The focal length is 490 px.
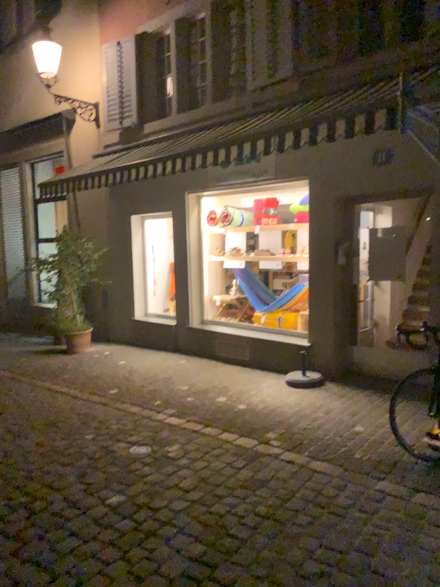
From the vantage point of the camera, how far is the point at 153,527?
2877mm

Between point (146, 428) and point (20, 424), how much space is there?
1.23 m

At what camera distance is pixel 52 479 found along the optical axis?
352 centimetres

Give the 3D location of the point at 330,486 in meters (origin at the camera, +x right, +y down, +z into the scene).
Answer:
(0.76, 1.35, 3.32)

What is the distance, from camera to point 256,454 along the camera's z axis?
151 inches

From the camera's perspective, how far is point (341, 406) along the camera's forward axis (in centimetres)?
477

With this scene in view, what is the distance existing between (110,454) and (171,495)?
897 millimetres

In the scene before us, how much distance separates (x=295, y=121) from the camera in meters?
4.50

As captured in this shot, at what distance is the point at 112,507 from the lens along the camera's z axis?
3.12 metres

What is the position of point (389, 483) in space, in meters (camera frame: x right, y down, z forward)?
(1.16, 1.34, 3.32)

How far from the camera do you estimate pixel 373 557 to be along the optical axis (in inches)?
101

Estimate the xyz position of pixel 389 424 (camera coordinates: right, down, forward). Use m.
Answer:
(1.27, 1.02, 3.62)

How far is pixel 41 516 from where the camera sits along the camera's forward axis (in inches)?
119

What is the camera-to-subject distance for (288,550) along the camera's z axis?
2.63 meters
